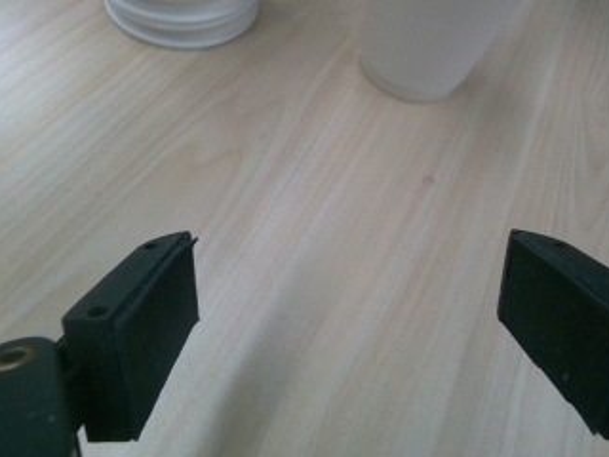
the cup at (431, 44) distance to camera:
7.6 inches.
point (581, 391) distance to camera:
2.8 inches.
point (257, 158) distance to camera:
7.9 inches.
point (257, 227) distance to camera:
7.2 inches.
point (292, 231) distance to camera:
7.2 inches.
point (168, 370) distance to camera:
3.3 inches.
